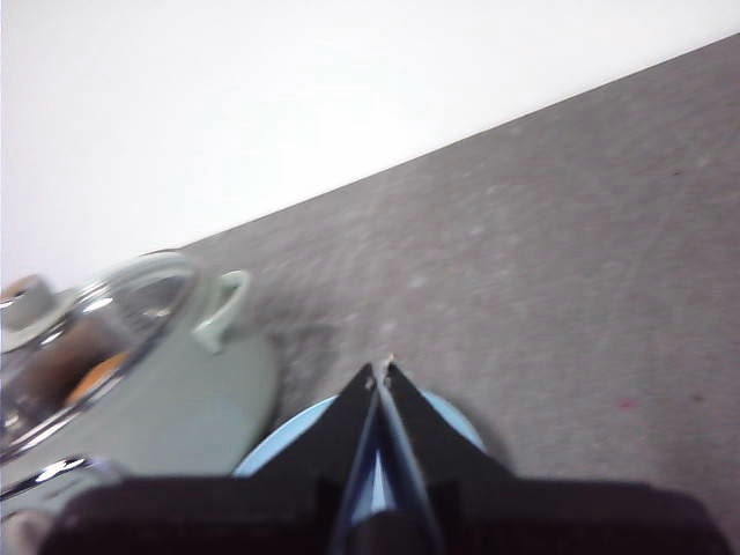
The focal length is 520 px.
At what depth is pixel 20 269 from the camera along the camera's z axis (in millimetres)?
1033

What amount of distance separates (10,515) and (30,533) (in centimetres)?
1.7

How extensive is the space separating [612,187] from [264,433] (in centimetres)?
38.0

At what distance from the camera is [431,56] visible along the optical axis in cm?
69.9

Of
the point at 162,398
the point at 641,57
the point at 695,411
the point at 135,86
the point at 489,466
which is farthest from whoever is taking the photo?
the point at 135,86

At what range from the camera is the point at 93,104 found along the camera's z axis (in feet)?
2.64

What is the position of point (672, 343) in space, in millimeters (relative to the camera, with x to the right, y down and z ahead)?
(182, 43, 326)

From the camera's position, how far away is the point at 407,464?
87mm

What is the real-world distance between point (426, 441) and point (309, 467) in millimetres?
21

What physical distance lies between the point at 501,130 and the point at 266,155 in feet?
1.18

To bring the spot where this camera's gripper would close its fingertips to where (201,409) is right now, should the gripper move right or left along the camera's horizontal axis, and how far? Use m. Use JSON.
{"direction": "left", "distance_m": 0.123}

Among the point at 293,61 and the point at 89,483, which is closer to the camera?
the point at 89,483

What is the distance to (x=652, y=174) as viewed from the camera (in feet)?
1.57

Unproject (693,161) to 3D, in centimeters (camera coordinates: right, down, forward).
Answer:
(27.9, -10.2, 46.6)

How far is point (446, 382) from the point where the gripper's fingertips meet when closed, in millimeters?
265

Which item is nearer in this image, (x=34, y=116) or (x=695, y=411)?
(x=695, y=411)

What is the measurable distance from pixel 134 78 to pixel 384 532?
2.774ft

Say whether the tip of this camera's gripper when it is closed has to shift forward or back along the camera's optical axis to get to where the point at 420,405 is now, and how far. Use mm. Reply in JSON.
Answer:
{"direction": "back", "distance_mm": 28}

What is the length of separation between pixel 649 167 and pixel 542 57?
266 millimetres

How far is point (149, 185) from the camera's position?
884 millimetres

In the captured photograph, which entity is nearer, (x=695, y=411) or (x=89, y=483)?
(x=695, y=411)

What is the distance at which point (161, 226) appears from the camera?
36.78 inches

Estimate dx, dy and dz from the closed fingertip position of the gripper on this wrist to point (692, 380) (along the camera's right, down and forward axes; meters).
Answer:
(0.180, 0.035, 0.167)

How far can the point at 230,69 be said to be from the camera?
0.75 meters

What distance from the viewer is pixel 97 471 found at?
0.32 meters

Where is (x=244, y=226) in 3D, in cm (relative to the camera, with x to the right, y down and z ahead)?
(-23.5, -8.7, 90.7)

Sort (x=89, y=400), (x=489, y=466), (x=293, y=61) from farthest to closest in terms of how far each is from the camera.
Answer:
(x=293, y=61) > (x=89, y=400) > (x=489, y=466)
